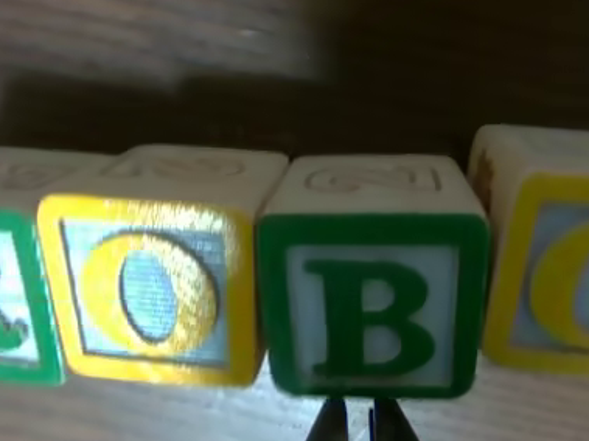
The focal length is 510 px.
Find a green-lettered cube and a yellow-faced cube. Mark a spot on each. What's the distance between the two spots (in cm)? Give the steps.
Green-lettered cube: pixel (373, 230), depth ≈ 6.4 cm
Yellow-faced cube: pixel (145, 225), depth ≈ 6.7 cm
Difference across the image ≈ 3.0 cm
Depth difference = 6.7 - 6.4 = 0.3 cm
Straight-line distance = √(difference across the image² + depth difference²) = √(3.0² + 0.3²) = 3.0 cm
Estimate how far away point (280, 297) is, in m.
0.068
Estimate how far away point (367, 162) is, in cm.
8.5
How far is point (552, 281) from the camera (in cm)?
6.6
